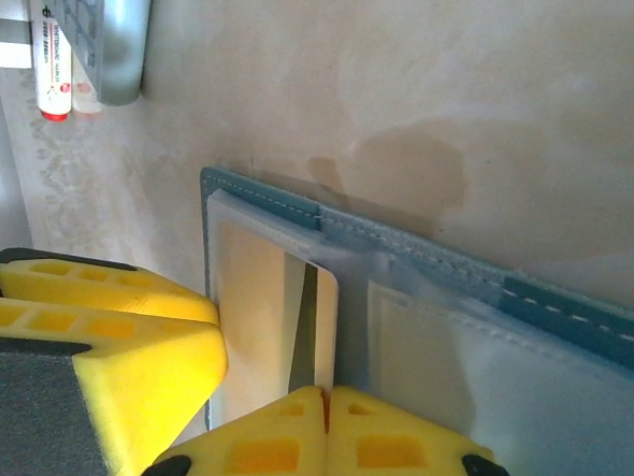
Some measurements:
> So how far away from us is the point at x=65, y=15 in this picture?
0.159 metres
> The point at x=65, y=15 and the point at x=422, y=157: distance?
0.156 metres
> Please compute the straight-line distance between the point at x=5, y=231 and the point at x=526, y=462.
0.630 metres
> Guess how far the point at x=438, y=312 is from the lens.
0.074 metres
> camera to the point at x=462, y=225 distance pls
0.072 metres
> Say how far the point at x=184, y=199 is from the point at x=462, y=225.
0.111 metres
